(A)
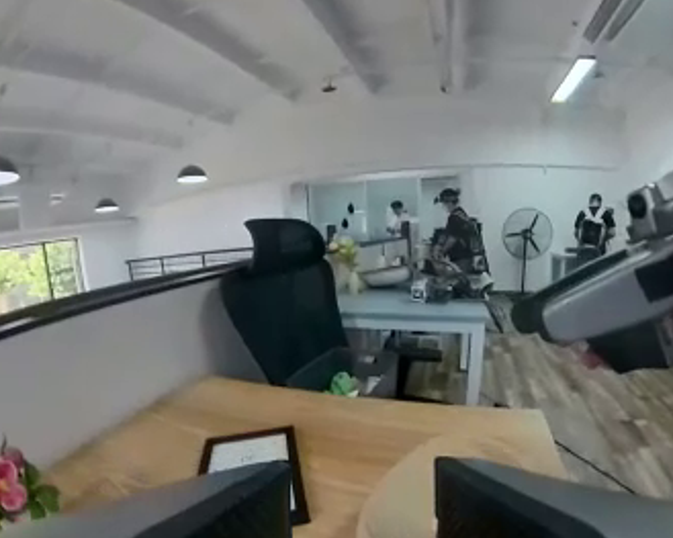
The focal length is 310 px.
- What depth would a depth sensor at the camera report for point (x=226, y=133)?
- 6.13 m
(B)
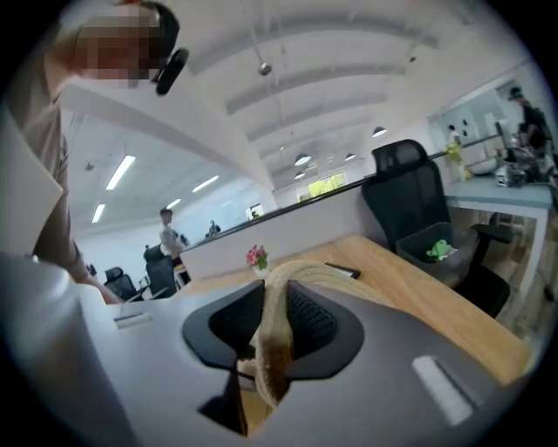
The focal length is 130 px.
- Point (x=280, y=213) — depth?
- 0.77 m
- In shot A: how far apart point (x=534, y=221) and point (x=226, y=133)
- 6.00 m
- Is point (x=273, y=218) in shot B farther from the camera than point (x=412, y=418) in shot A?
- yes
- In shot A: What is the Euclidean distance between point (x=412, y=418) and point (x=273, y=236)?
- 0.70 m
